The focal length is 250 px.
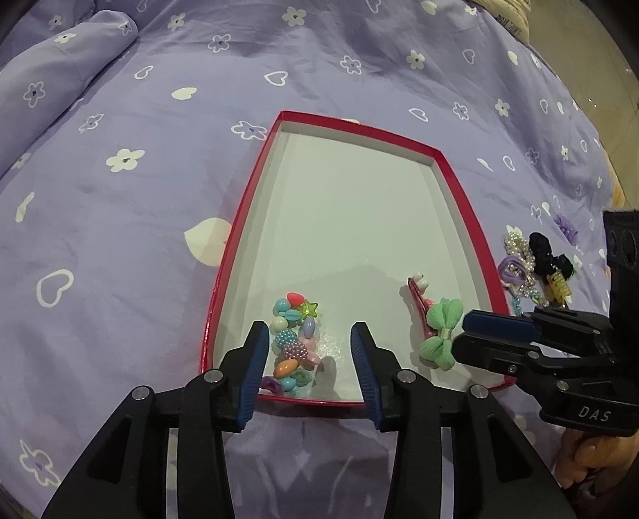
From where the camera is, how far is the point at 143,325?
12.2 cm

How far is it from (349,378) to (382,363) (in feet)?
0.21

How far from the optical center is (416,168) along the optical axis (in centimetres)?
29.3

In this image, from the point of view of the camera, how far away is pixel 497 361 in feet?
0.33

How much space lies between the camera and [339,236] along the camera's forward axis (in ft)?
0.66

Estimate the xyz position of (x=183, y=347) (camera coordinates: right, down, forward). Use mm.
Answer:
(-78, 50, 124)

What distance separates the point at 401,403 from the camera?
0.07 m

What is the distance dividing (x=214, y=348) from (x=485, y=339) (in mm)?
152

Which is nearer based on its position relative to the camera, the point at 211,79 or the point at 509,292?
the point at 509,292

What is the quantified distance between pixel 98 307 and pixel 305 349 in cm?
13.8

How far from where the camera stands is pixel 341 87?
33.6 centimetres

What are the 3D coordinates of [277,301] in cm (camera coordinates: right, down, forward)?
(-2.6, 2.6, 15.5)

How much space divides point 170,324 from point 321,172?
19.3 centimetres

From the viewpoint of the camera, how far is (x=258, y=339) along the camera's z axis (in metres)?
0.10

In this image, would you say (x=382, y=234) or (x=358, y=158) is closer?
(x=382, y=234)

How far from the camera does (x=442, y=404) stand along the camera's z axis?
6.5 cm

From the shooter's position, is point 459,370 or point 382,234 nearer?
point 459,370

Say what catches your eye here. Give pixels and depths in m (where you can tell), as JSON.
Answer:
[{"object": "colourful bead bracelet", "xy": [294, 343]}, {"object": "black scrunchie", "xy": [544, 251]}, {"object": "pink clip", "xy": [419, 298], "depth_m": 0.174}, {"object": "shallow red-rimmed tray", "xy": [464, 208], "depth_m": 0.238}, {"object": "green bow hair tie", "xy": [441, 333]}]
